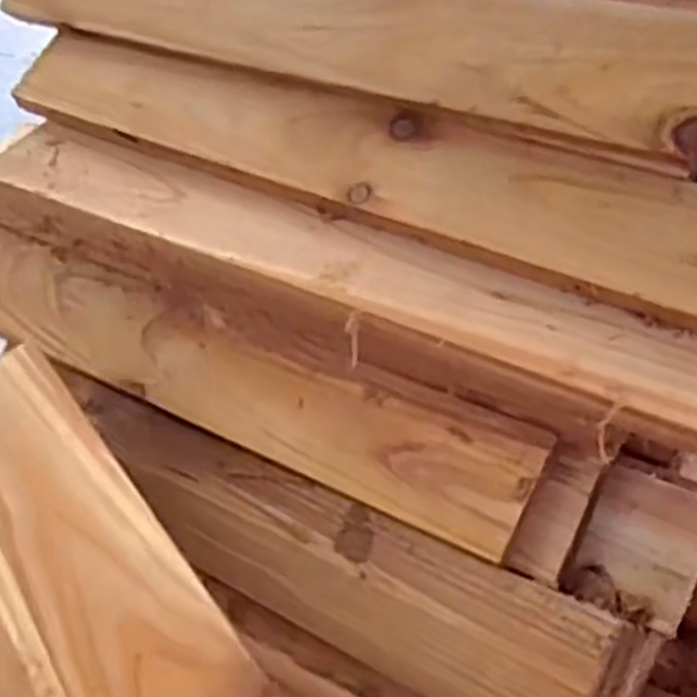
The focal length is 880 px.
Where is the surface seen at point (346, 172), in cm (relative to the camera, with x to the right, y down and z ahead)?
(-0.1, -10.2, 50.6)

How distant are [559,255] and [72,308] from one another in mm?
333

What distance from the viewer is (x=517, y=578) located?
43.4cm

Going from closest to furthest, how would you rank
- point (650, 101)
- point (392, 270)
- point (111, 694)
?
point (111, 694) < point (650, 101) < point (392, 270)

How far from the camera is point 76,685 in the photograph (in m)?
0.387

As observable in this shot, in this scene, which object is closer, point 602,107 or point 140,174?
point 602,107

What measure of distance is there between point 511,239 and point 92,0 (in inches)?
13.76

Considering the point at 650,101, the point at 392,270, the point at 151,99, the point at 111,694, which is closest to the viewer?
the point at 111,694

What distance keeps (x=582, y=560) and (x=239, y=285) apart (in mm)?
244

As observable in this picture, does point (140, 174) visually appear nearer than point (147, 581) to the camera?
No

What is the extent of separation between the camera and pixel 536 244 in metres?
0.454

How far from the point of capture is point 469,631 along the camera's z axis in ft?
1.406

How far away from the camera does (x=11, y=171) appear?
59.4 centimetres

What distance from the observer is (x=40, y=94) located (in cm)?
61.9

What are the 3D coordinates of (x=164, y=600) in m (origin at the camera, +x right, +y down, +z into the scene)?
(-0.082, 0.113, 0.404)

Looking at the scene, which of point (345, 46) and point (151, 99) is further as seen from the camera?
point (151, 99)

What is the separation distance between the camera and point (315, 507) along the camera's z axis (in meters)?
0.498

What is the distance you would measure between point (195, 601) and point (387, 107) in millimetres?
294

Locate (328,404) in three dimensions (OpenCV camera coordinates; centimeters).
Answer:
(-1.1, 3.2, 50.4)

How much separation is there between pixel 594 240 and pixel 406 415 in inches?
5.42

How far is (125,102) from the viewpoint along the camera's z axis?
0.591 metres

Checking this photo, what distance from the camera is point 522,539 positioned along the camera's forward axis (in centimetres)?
45.2

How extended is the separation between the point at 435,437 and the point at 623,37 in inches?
8.98
